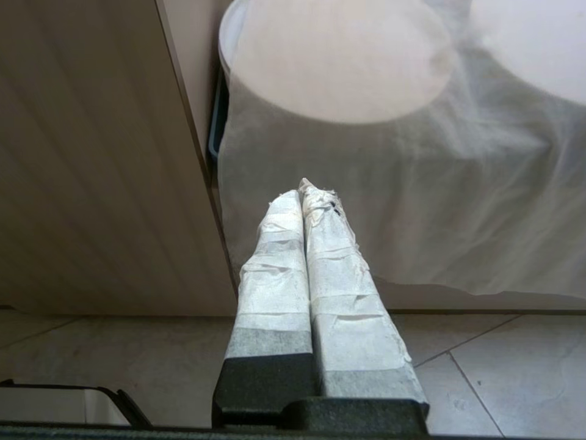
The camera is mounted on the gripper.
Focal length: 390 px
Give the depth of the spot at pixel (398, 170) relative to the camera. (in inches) 15.0 inches.
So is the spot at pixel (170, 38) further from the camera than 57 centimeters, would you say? No.
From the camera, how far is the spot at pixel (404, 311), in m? 0.733 meters.
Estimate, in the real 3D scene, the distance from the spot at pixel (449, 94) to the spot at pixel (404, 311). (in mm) 457 millimeters.
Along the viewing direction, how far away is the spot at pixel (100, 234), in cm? 44.8 centimeters.
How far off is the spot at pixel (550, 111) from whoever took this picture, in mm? 375 millimeters.
